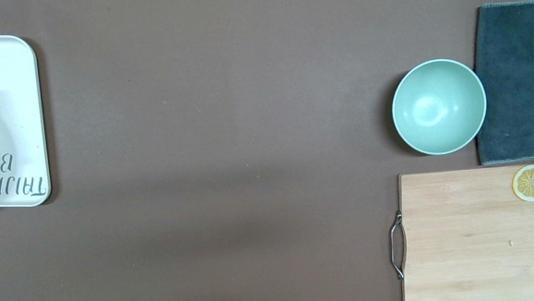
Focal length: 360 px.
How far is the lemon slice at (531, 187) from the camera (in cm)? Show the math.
Real size ≈ 5.7 cm
Edges: (531, 164), (531, 200)
Size in the image = 200 - 164 = 36 px
Depth = focal length · real size / size in the image = 360 · 5.7 / 36 = 57.0 cm
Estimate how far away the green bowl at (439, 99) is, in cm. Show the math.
Real size ≈ 13.5 cm
Edges: (439, 59), (439, 154)
Size in the image = 154 - 59 = 95 px
Depth = focal length · real size / size in the image = 360 · 13.5 / 95 = 51.2 cm
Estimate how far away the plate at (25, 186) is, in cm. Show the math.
Real size ≈ 26.2 cm
Edges: (25, 42), (25, 206)
Size in the image = 206 - 42 = 164 px
Depth = focal length · real size / size in the image = 360 · 26.2 / 164 = 57.5 cm
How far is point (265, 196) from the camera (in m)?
0.579
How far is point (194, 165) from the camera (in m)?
0.574
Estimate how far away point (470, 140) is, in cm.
56.3
